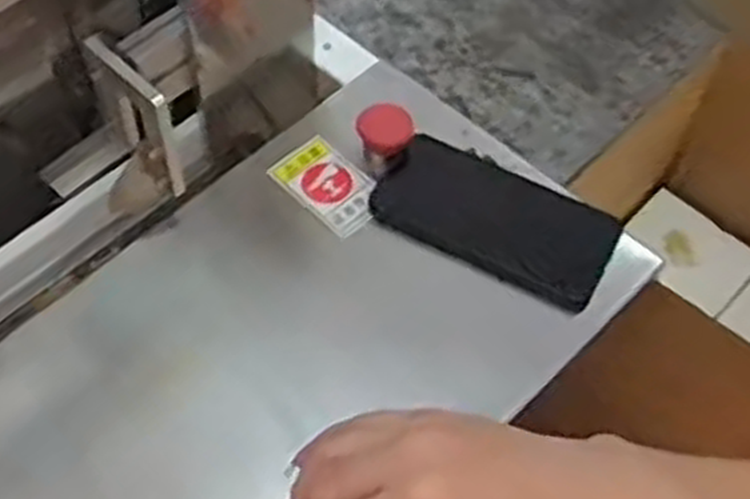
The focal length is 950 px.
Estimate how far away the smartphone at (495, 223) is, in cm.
64.4
